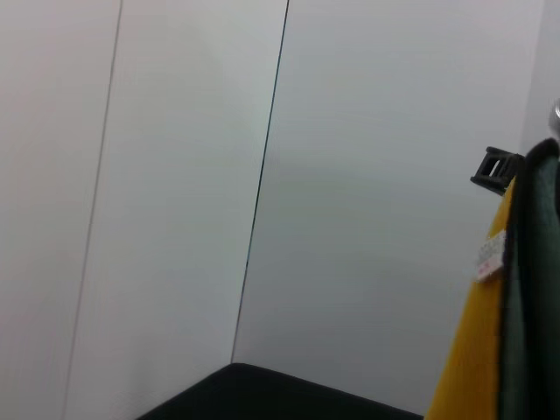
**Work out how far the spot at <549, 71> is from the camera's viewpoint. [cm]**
71.8 centimetres

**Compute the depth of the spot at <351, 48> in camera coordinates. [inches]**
31.4 inches

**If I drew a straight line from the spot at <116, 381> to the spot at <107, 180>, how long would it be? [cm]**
26.4 centimetres

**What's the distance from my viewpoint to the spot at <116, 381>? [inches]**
26.0 inches

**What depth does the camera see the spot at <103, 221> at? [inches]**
22.3 inches

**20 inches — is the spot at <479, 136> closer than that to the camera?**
No

